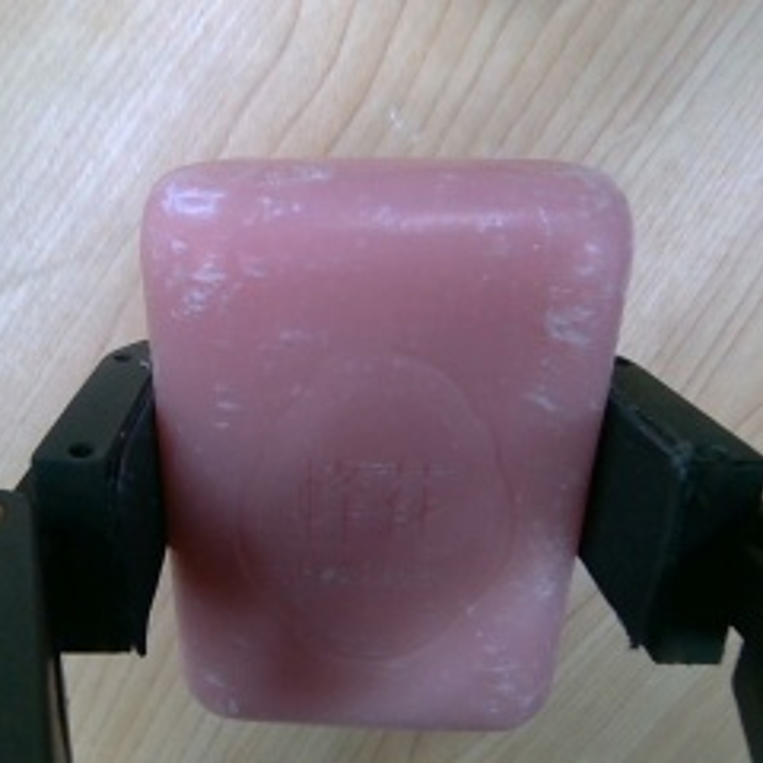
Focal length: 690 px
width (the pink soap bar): 0.048 m.
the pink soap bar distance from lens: 0.070 m.
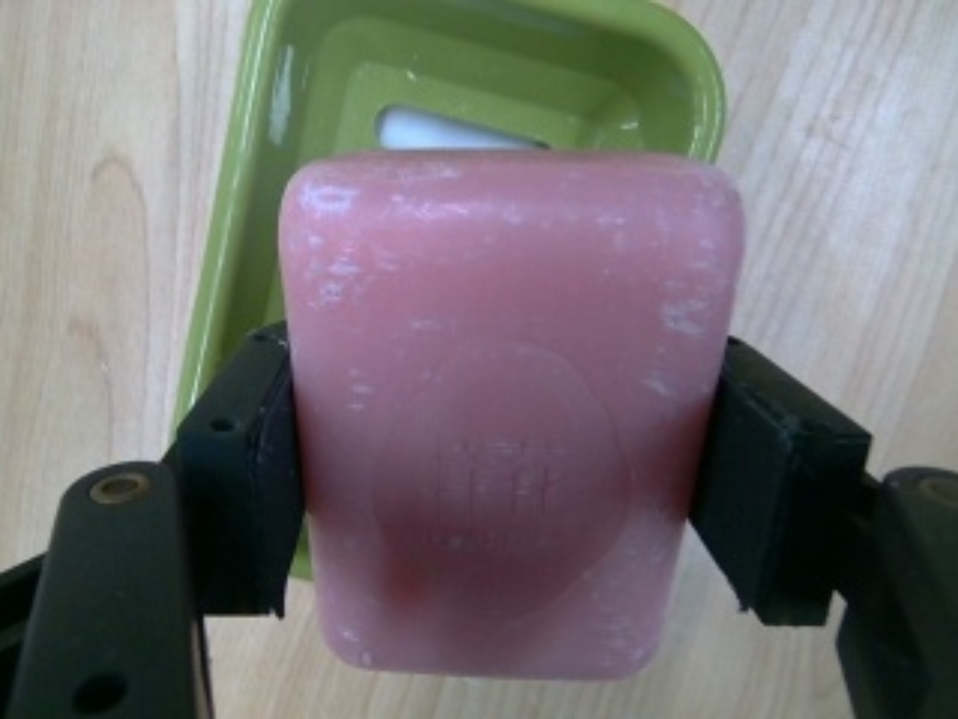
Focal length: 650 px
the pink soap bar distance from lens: 0.070 m.
